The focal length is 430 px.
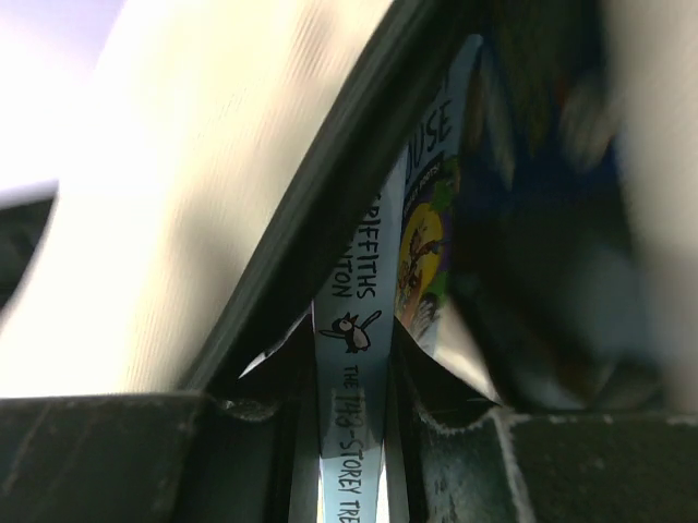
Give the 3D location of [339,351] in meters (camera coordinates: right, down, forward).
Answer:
(-0.004, 0.020, 0.104)

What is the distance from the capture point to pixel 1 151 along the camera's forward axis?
1.626 feet

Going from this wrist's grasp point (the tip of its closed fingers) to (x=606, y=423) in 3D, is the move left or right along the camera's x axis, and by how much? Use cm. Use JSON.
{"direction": "right", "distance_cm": 2.0}

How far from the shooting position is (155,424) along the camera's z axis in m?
0.032

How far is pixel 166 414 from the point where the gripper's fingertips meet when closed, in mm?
117

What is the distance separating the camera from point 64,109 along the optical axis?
49.1 cm

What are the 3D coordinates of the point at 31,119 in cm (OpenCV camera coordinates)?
(-37.7, -17.2, 48.9)

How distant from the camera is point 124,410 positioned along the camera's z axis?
0.033 metres

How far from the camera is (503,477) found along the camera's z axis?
0.030 metres

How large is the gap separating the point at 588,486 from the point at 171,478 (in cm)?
2.9

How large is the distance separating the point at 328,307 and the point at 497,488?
0.070 m

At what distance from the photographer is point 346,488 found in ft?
0.388

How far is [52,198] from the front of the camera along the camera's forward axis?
0.704 feet

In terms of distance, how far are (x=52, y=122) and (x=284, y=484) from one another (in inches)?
23.24

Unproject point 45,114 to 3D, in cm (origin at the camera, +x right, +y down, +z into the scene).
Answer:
(-36.1, -17.7, 48.9)

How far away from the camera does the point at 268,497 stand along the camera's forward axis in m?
0.056

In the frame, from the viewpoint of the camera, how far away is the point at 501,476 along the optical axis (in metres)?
0.031

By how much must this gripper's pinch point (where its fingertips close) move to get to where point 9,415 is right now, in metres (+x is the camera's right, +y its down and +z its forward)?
(-0.026, -0.006, -0.117)

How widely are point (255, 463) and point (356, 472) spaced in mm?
76
